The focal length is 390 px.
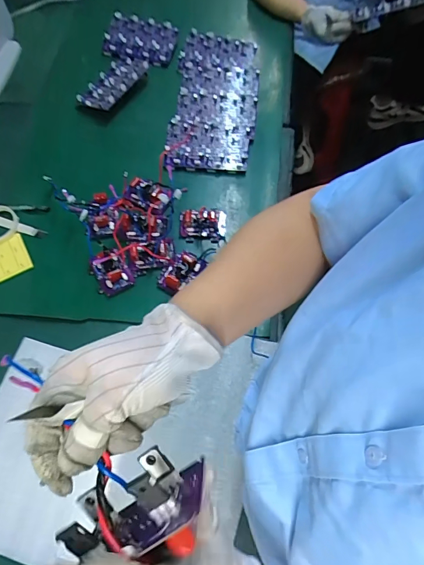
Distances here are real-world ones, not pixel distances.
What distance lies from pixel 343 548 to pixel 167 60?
1.177m

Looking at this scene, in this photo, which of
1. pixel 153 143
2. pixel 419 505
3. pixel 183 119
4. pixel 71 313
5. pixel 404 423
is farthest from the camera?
pixel 153 143

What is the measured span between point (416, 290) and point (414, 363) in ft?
0.141

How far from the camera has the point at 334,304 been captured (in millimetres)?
302

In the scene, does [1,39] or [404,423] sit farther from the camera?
[1,39]

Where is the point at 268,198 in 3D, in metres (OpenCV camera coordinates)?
(0.129, -0.189, 0.937)

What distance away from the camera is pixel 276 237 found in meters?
0.349

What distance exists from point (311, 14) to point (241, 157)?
0.478 metres

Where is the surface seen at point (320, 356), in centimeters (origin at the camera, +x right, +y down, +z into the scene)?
(7.8, 5.4, 28.3)

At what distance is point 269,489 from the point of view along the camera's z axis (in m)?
0.327

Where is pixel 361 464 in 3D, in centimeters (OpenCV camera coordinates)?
(9.0, 11.0, 23.1)

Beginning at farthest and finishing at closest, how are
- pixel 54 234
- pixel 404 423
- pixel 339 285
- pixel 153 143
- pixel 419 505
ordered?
pixel 153 143 > pixel 54 234 > pixel 339 285 > pixel 404 423 > pixel 419 505

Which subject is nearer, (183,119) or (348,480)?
(348,480)

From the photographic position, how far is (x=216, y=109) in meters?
1.004

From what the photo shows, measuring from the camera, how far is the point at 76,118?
1020 mm

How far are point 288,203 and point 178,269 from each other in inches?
16.89

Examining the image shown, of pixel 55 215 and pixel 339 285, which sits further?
pixel 55 215

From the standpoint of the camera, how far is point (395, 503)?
0.206 meters

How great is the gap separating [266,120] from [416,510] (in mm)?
965

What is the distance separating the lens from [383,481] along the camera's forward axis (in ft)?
0.706

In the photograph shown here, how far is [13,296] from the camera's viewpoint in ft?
2.559

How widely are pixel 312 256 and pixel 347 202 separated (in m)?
0.052

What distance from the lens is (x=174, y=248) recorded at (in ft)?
2.753
